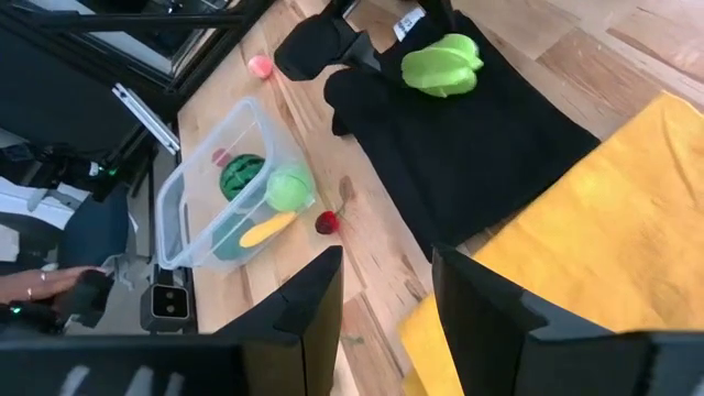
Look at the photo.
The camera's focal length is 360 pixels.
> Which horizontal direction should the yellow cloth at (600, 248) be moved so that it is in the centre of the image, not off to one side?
left
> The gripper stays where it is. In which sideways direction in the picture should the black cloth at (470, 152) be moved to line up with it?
left
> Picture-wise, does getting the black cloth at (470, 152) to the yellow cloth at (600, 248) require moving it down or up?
down
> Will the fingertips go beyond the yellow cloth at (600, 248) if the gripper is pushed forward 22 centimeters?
Yep.
